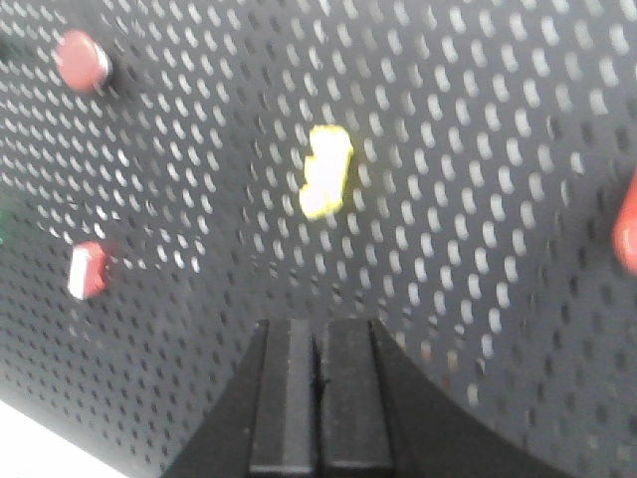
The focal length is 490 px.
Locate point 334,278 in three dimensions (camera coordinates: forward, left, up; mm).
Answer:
(322, -11, -36)

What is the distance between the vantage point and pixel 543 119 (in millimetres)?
261

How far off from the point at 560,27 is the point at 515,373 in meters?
0.188

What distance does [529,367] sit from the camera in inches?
10.99

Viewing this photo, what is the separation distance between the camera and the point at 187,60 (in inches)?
13.64

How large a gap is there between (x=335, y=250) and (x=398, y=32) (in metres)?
0.137

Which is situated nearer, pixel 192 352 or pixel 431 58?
pixel 431 58

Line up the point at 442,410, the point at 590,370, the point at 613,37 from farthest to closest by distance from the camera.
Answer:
the point at 590,370, the point at 613,37, the point at 442,410

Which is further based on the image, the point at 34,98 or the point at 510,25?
the point at 34,98

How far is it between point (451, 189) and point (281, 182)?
11.1cm

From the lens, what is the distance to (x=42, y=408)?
45.7cm

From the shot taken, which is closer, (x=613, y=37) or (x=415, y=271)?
(x=613, y=37)

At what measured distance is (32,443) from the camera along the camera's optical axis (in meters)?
0.450

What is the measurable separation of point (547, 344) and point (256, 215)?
7.71 inches

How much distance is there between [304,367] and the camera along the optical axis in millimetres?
93

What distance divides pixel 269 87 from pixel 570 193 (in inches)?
7.51

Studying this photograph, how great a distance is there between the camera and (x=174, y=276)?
1.244 ft

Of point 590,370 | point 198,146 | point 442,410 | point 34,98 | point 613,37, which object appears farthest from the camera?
point 34,98

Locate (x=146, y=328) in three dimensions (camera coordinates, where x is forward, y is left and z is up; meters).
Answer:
(0.397, 0.137, -0.084)

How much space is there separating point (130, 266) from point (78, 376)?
0.122 metres

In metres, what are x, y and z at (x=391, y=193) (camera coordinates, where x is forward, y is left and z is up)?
(0.299, -0.045, 0.018)

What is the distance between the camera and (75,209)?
41.3 cm

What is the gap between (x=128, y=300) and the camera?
401mm
